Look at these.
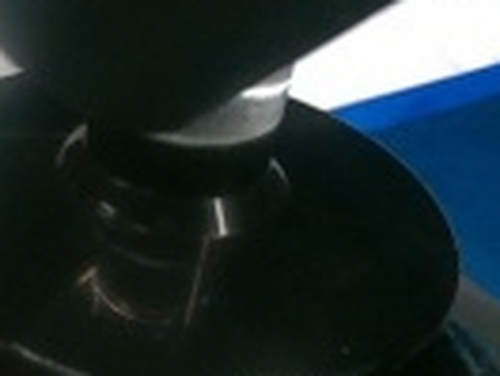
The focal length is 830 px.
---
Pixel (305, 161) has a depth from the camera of 3.7in.
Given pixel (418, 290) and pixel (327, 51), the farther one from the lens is pixel (327, 51).
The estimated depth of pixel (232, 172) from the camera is 3.0in.
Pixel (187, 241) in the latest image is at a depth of 3.1in.
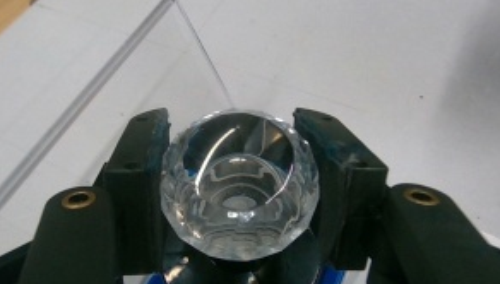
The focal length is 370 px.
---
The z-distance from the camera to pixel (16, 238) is 7.6in.
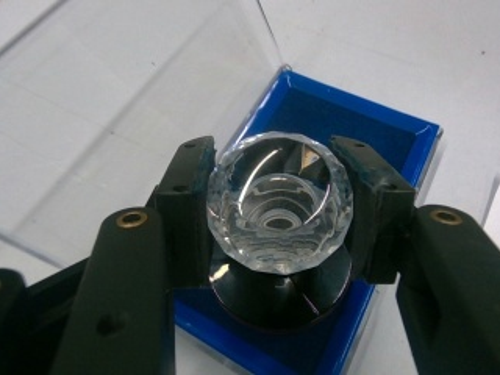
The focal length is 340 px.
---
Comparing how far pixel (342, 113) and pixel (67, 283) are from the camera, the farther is pixel (342, 113).
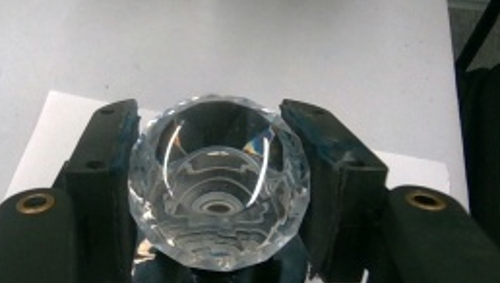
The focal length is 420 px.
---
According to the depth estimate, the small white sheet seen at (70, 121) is 6.0in from the camera.
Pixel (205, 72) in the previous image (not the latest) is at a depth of 8.1in.
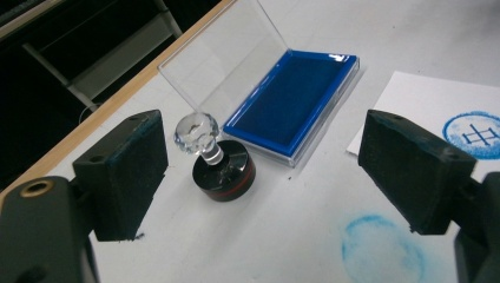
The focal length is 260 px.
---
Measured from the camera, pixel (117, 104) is 17.4in away.
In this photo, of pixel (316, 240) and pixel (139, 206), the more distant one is pixel (316, 240).
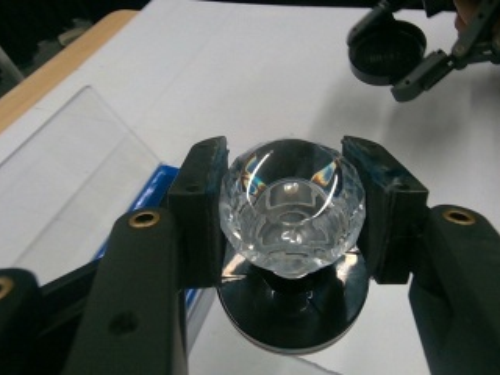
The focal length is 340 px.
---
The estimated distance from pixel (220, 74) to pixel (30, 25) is 76.5in.
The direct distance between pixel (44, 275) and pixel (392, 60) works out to 12.0in.
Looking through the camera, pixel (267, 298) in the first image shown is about 3.0in away.
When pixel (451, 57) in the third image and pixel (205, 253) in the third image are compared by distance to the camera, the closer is pixel (205, 253) in the third image.
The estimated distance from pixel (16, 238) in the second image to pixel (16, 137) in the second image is 3.0in.
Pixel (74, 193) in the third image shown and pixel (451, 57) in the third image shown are 8.9in apart.
